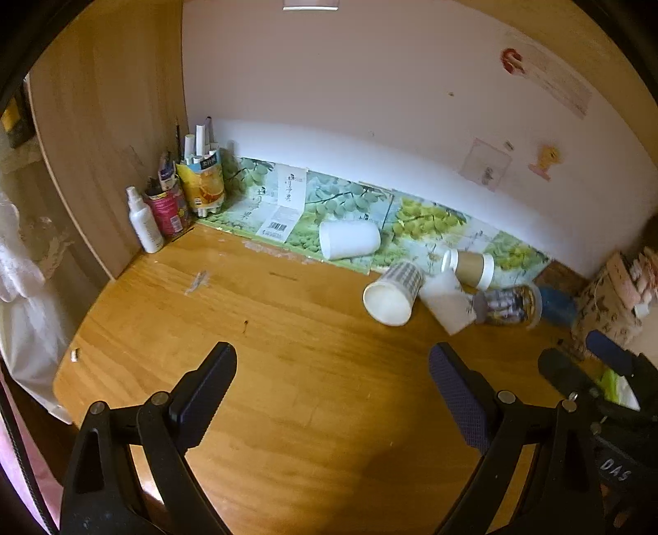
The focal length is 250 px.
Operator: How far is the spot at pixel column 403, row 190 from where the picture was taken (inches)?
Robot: 15.5 in
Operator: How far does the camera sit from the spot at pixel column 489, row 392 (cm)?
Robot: 6.8 cm
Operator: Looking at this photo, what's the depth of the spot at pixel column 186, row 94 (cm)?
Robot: 33.3 cm
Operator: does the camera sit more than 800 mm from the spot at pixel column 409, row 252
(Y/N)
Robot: N
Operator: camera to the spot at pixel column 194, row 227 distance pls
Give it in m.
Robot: 0.436 m
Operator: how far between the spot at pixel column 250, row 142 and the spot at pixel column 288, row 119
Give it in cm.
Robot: 9.2 cm
